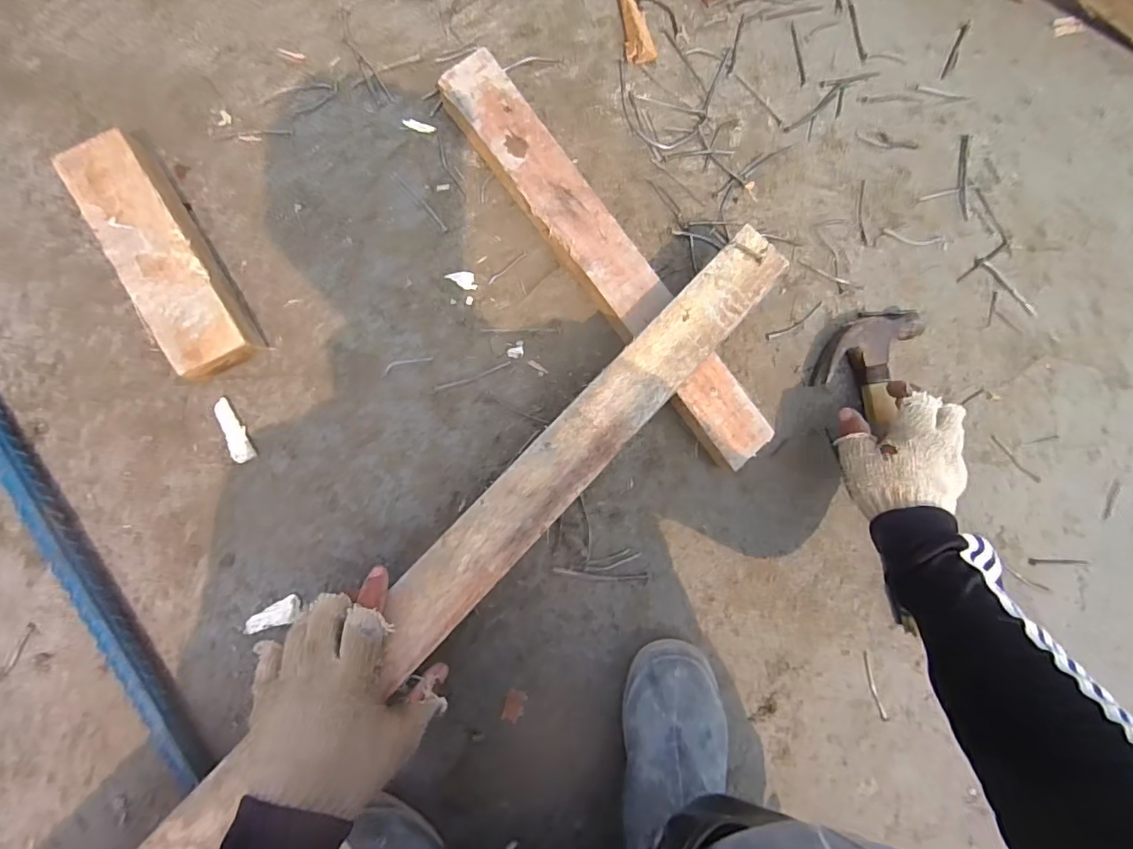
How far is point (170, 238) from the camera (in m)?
0.42
